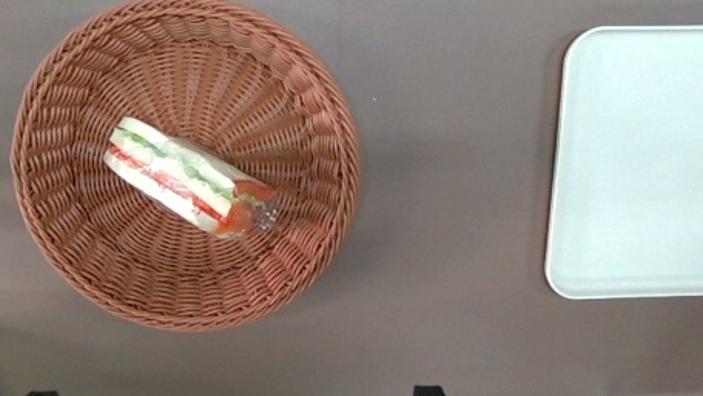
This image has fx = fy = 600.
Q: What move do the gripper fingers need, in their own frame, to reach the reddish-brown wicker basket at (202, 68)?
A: 0.052 metres left, 0.087 metres up and 0.386 metres forward
